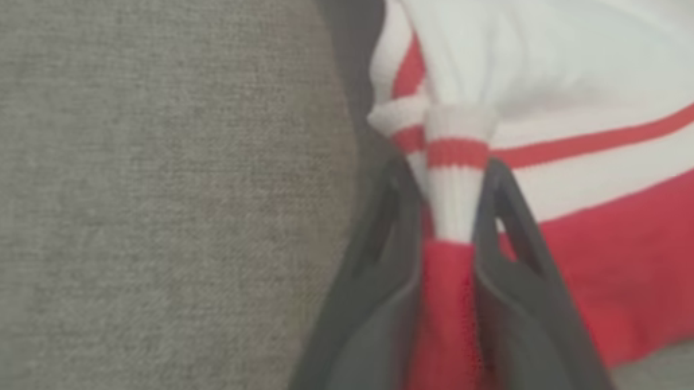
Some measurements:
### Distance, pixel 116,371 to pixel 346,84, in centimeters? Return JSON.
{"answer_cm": 7.4}

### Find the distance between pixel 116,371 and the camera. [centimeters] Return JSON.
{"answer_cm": 11.9}

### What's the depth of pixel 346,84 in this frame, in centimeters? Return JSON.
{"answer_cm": 15.2}

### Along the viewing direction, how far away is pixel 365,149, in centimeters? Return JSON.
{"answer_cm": 14.5}

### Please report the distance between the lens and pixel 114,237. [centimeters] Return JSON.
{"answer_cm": 12.9}

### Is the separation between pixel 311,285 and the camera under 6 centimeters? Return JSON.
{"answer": false}

